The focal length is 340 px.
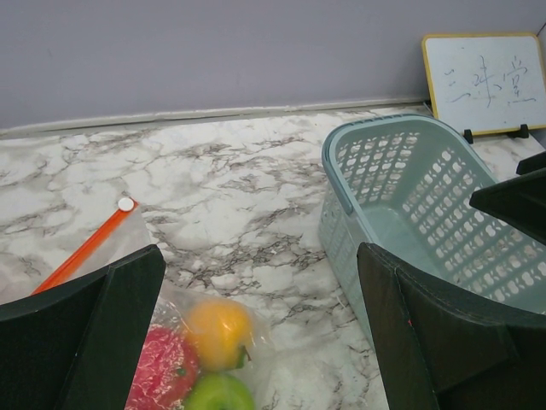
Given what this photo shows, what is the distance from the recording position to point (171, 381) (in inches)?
11.61

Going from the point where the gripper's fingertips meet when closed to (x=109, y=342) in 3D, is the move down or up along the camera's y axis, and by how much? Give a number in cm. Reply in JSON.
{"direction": "down", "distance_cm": 2.1}

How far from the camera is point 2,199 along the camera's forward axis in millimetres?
502

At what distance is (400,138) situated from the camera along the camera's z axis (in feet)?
1.49

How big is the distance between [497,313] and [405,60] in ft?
2.46

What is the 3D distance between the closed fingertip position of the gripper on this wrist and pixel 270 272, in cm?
33.5

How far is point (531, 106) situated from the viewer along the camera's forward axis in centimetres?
71.4

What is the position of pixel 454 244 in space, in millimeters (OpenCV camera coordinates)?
(249, 49, 464)

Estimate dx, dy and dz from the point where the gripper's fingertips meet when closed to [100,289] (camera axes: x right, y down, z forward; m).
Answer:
(-0.043, 0.005, -0.054)

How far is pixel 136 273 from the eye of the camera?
11.9 cm

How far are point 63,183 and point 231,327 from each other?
14.98 inches

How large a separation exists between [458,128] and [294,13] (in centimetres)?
38.9

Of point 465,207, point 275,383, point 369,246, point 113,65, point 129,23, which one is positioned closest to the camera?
point 369,246

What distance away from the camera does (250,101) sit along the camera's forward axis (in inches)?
27.10

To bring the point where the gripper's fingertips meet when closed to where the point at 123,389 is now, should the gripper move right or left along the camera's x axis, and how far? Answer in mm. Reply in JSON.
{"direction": "left", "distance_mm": 43}

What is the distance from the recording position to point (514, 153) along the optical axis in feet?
2.27

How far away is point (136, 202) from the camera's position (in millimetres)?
519

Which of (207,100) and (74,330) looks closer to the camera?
(74,330)

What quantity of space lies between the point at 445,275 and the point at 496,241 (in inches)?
4.01

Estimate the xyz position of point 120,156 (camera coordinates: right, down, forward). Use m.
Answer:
(-0.270, -0.092, 0.577)

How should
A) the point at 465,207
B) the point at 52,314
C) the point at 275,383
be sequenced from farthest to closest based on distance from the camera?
the point at 465,207
the point at 275,383
the point at 52,314

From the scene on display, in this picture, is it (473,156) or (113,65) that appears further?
(113,65)

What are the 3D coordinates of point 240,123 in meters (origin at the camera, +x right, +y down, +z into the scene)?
(-0.071, -0.170, 0.660)

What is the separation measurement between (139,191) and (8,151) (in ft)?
0.80

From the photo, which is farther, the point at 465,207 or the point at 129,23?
the point at 129,23

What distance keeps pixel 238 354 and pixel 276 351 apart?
0.08 m

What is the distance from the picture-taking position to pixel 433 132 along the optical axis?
445 mm
